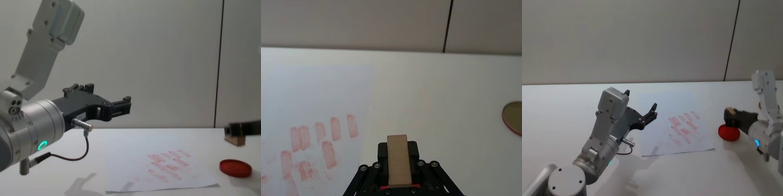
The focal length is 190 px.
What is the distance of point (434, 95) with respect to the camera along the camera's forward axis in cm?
33.3

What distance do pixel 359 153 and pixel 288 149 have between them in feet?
0.348

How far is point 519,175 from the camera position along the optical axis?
24.1cm

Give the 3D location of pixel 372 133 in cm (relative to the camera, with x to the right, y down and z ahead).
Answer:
(-2.8, 5.4, 29.1)

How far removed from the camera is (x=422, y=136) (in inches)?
11.20

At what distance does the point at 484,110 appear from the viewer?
1.019 feet

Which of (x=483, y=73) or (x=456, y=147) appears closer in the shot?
(x=456, y=147)

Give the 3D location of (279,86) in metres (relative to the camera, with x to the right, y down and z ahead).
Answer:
(-0.211, -0.022, 0.362)

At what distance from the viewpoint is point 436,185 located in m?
0.134

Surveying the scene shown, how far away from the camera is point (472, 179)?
24.1 centimetres

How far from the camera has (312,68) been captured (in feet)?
1.278

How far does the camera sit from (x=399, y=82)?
356 millimetres

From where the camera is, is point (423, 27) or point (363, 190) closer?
point (363, 190)

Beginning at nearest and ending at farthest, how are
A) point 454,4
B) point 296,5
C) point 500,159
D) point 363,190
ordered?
1. point 363,190
2. point 500,159
3. point 454,4
4. point 296,5

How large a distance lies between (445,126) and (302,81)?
10.76 inches

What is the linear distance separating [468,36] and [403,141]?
298mm

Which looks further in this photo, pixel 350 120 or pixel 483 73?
pixel 483 73

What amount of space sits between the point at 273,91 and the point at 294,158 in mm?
152

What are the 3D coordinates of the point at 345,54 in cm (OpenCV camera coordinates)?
(-9.8, -9.4, 41.5)

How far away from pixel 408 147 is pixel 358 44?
31.3 cm

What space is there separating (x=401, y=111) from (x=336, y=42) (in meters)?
0.226

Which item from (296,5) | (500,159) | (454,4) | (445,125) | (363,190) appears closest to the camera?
(363,190)

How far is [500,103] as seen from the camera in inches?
12.54
